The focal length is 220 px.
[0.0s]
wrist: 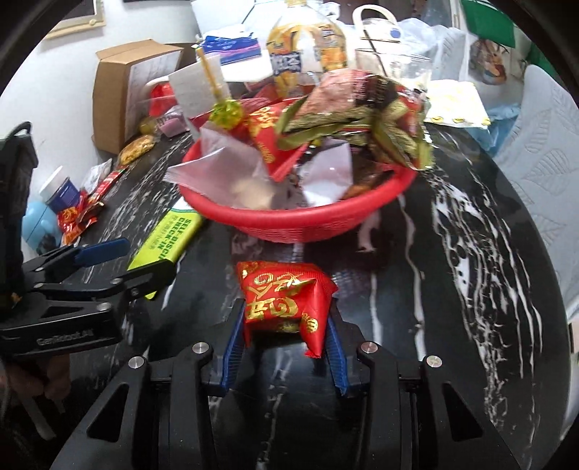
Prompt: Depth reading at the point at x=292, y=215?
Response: approx. 9.8 cm

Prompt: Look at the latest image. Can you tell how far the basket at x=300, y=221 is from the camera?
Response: approx. 9.7 cm

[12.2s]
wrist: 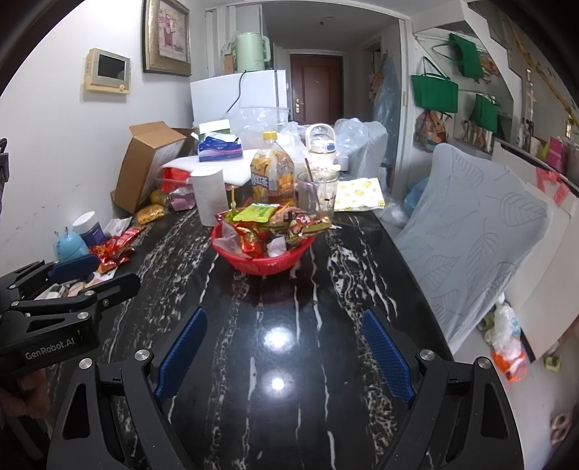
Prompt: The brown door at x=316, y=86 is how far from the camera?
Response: approx. 310.4 cm

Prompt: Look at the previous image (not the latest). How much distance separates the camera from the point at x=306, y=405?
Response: approx. 9.8 cm

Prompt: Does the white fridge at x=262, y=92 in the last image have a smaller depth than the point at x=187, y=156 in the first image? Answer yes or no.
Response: no

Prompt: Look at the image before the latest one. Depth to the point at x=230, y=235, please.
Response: approx. 17.9 cm

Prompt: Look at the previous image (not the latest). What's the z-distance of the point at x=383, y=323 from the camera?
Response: approx. 11.7 cm

